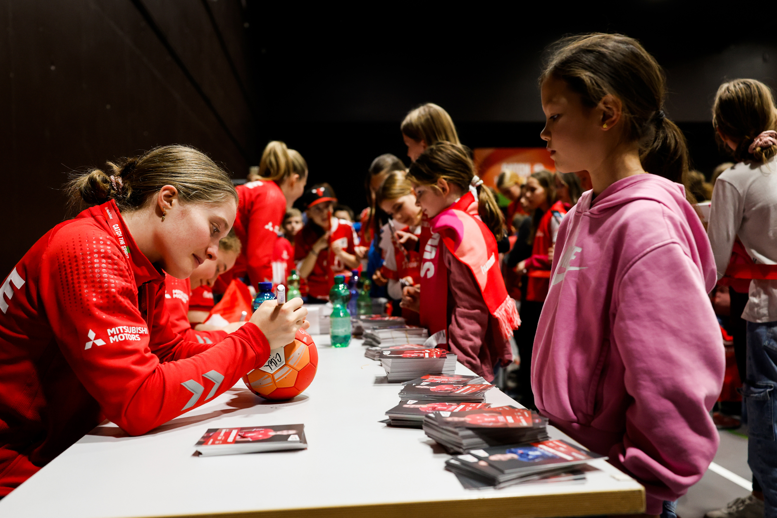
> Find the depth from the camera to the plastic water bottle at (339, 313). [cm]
roughly 198.5 centimeters
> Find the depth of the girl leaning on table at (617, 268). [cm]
roughly 111.4 centimeters
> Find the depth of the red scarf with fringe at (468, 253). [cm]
roughly 189.8 centimeters
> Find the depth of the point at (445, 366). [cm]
roughly 153.5 centimeters
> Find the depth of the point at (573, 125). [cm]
roughly 123.8 centimeters
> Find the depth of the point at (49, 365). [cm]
roughly 121.8 centimeters
